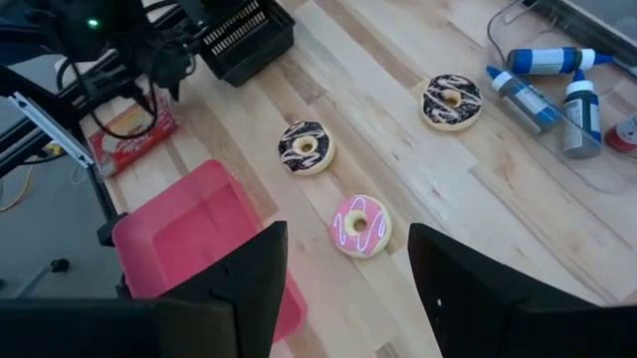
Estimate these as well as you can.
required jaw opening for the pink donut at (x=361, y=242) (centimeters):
7.8
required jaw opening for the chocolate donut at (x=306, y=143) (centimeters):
7.7
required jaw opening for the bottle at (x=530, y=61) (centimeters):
3.2
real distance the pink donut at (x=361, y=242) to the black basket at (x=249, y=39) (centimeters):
42.4
